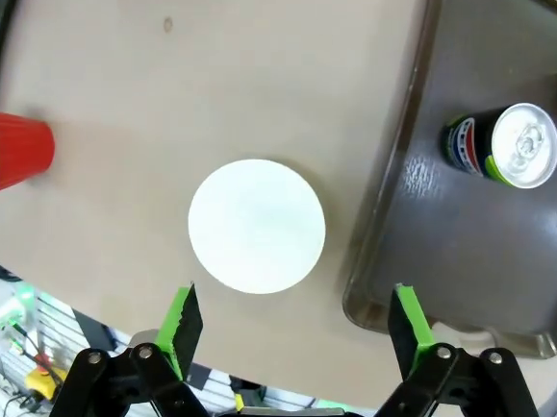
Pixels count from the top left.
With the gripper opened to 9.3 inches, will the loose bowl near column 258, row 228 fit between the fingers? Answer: yep
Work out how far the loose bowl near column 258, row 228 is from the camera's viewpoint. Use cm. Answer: 27.4
